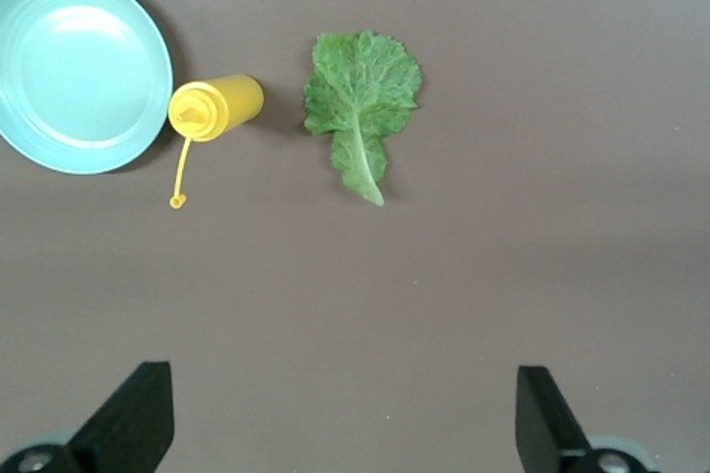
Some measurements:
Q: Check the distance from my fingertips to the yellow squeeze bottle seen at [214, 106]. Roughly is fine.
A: 13 inches
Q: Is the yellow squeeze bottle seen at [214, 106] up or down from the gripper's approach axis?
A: up
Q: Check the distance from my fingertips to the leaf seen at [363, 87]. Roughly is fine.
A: 17 inches
